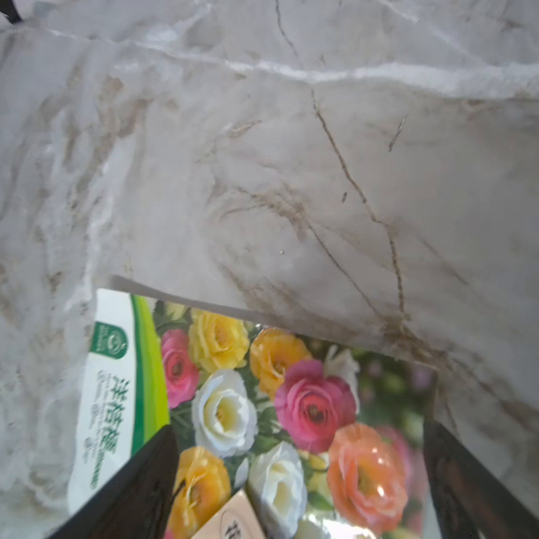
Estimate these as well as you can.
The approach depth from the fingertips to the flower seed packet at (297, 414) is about 1.0 inches.
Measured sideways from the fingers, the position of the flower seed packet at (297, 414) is 0.1 inches to the left.
